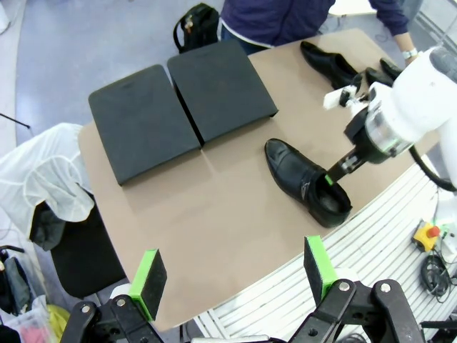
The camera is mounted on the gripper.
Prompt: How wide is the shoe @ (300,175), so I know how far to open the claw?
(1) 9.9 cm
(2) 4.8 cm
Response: (1)

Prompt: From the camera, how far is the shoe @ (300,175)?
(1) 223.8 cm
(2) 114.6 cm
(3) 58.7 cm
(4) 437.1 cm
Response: (3)

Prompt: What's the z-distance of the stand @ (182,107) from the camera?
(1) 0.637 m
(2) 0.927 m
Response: (1)

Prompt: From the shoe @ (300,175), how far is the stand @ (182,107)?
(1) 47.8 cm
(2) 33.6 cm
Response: (2)

